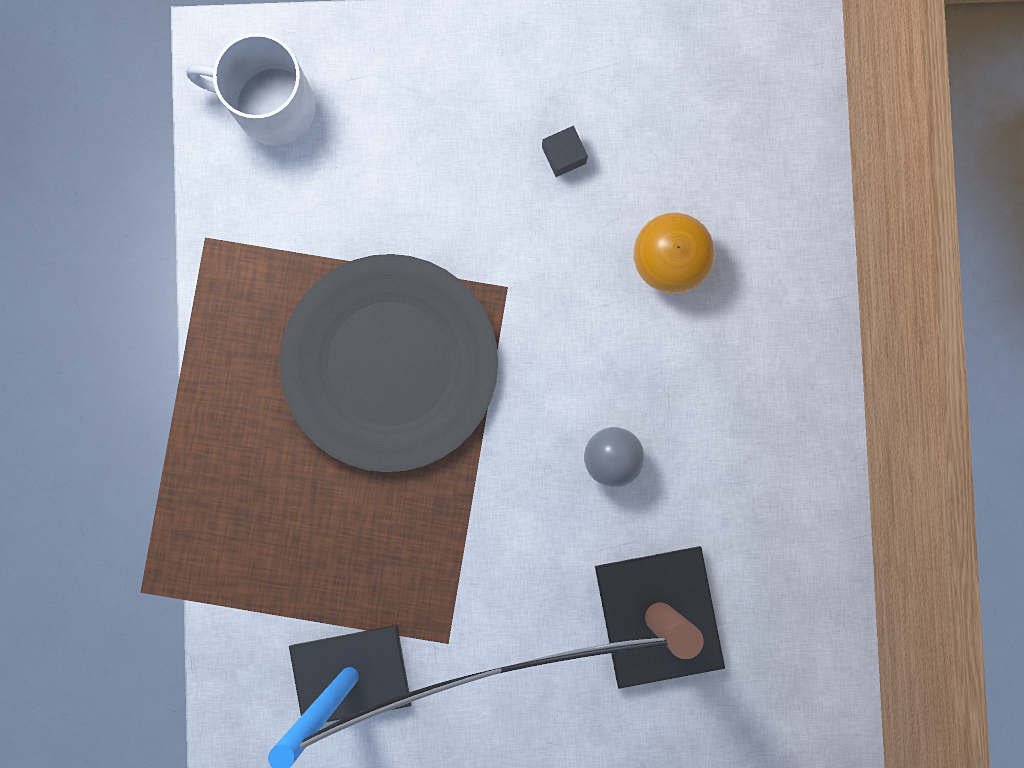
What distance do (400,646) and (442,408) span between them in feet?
0.776

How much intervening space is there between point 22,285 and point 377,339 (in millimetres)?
1171

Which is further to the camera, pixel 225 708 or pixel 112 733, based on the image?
pixel 112 733

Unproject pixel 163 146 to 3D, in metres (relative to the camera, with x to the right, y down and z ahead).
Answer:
(-0.584, -0.398, 2.366)

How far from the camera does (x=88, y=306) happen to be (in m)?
2.348

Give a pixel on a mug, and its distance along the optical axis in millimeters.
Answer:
(260, 88), 1423 millimeters

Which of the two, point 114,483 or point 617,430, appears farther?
point 114,483

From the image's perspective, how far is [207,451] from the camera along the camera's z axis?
1.402 meters

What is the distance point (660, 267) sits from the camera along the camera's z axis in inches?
53.06

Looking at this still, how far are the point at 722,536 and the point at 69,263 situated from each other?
1391mm

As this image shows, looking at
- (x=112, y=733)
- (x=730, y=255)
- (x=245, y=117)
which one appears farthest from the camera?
(x=112, y=733)

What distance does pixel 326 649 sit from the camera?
1374 mm

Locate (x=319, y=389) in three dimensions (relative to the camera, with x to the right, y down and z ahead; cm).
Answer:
(-19.1, 0.5, 139.7)

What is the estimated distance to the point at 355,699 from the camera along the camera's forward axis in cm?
137.0

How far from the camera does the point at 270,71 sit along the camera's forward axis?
1.424 m

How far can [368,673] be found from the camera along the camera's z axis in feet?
4.502

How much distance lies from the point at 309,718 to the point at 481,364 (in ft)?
1.431

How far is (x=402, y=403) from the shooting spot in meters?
1.401

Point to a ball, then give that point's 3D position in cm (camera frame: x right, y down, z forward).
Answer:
(614, 457), at (9.8, 7.0, 134.2)
